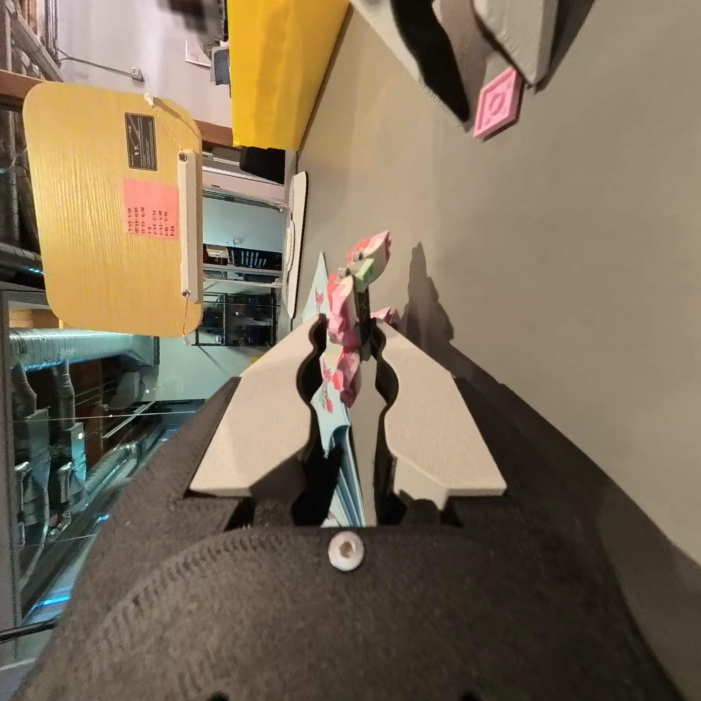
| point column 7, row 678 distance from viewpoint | 215.9 cm |
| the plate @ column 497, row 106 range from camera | 10.3 cm |
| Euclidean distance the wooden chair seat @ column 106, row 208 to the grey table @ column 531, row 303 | 57.9 cm |
